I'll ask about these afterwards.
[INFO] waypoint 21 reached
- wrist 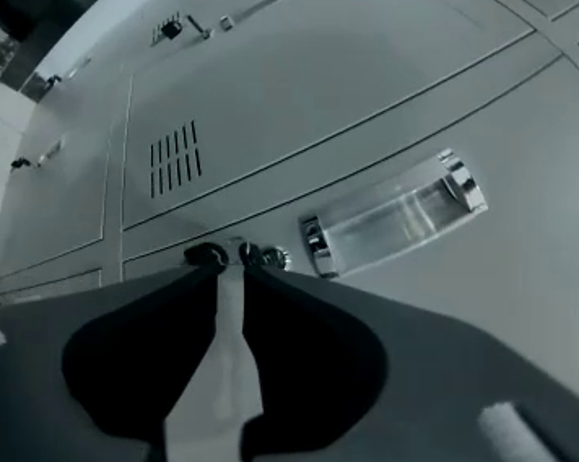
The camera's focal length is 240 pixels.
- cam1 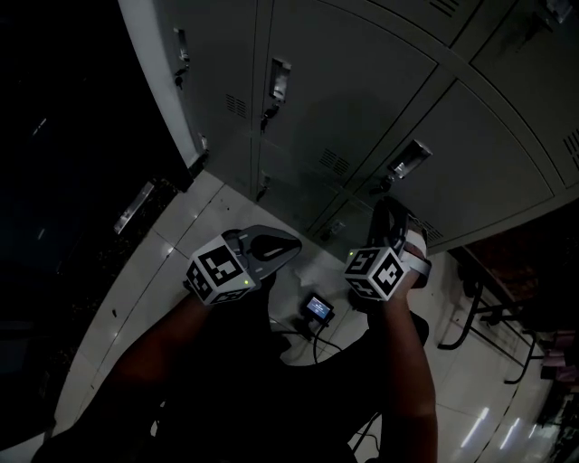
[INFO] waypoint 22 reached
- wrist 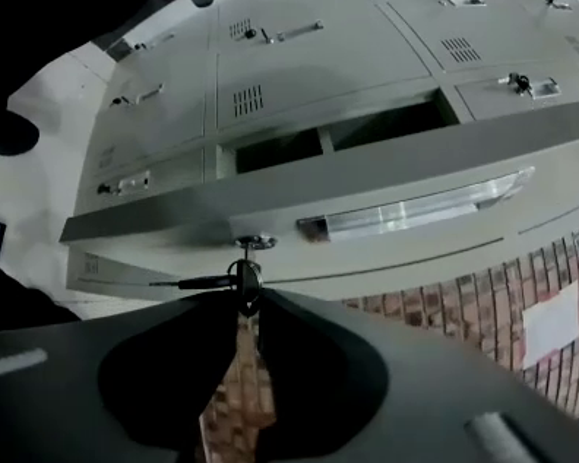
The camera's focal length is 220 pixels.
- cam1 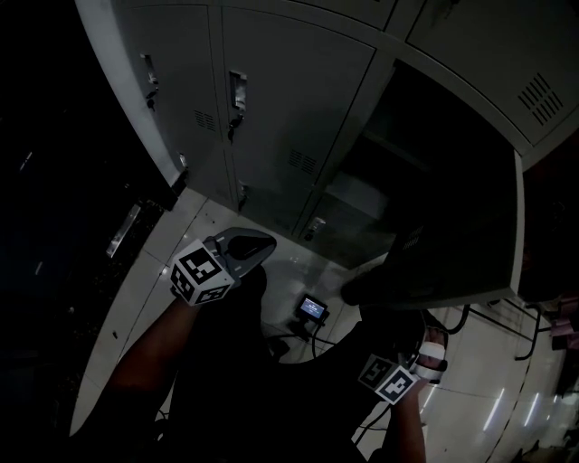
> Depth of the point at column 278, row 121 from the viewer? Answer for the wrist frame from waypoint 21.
Maybe 18 cm.
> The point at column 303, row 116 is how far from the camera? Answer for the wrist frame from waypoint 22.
Close to 35 cm.
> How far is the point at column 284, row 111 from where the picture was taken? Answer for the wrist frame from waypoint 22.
36 cm or so.
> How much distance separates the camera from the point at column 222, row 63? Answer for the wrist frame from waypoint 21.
22 cm.
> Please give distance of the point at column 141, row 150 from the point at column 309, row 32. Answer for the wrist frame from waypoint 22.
Somewhere around 49 cm.
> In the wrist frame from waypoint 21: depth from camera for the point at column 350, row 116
17 cm or so.
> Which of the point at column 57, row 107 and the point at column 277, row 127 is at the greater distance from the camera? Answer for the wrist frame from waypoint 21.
The point at column 57, row 107 is the more distant one.
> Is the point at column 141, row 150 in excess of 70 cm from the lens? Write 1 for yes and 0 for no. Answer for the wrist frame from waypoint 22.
0
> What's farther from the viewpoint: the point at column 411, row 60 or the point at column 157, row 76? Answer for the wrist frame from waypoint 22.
The point at column 157, row 76.
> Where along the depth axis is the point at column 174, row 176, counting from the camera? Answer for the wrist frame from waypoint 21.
Somewhere near 20 cm.
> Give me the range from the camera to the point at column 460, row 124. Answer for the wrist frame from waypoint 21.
Estimated at 15 cm.
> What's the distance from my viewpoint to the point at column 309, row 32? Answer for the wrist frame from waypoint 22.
It's about 38 cm away.
